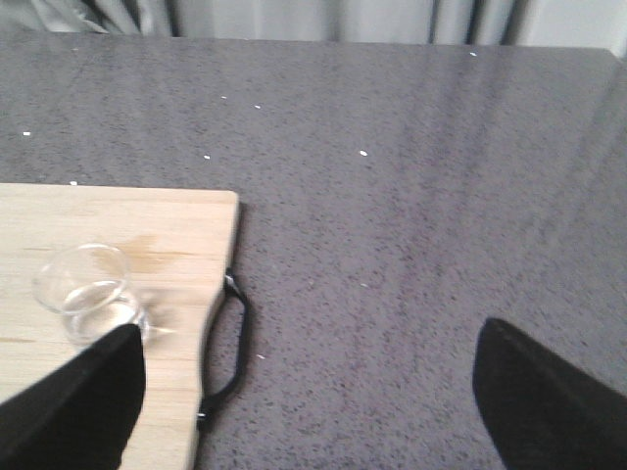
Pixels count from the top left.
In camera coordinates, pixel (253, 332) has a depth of 13 inches.
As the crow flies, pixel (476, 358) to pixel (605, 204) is 16 inches.
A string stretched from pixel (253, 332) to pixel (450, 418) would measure 5 inches.
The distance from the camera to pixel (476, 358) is 4 inches.
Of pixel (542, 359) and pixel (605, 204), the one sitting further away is pixel (605, 204).
